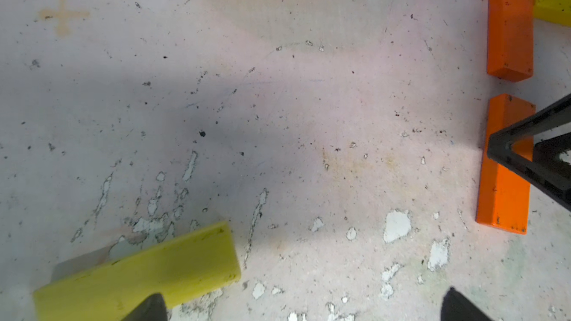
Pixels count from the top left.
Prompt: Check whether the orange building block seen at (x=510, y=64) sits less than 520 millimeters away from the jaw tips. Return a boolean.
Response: True

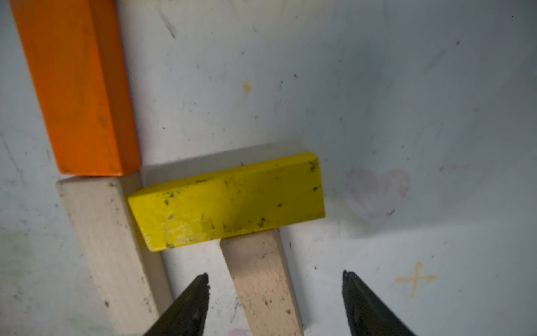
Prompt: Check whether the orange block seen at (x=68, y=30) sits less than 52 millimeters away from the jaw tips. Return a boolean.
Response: False

